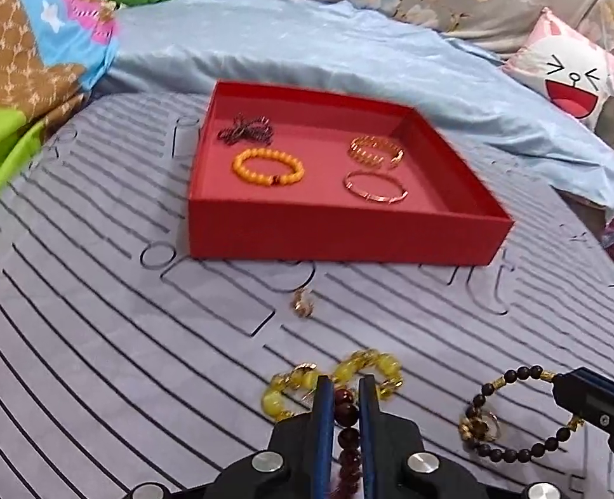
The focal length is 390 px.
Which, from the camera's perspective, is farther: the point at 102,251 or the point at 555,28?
the point at 555,28

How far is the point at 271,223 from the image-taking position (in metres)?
0.246

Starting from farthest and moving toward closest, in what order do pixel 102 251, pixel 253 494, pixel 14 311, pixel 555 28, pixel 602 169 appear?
pixel 555 28, pixel 602 169, pixel 102 251, pixel 14 311, pixel 253 494

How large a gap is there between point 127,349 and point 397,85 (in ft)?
1.853

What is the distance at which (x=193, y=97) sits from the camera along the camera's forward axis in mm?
479

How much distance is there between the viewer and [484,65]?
1.081 m

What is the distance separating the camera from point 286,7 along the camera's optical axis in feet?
3.339

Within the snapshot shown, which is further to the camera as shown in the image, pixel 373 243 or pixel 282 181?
pixel 282 181

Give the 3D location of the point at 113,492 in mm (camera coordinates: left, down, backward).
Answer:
(93, 109, -139)

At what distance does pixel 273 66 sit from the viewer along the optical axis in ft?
1.814

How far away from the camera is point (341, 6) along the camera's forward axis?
43.06 inches

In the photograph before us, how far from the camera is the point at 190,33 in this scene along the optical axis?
0.611 metres

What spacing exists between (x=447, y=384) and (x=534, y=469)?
0.260 feet

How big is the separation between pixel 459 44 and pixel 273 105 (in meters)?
1.104

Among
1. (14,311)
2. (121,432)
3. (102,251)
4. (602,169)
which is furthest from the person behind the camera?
(602,169)

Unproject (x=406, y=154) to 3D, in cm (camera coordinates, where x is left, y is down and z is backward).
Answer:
(-11.7, -11.5, -44.8)

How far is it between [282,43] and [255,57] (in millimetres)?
136

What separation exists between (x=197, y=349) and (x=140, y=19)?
0.815 meters

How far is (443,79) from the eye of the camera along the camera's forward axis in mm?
717

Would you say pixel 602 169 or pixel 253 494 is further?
pixel 602 169

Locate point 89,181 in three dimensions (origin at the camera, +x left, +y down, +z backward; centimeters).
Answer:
(19.4, -6.3, -30.6)

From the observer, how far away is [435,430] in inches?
7.59

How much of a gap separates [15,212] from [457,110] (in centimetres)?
65.1
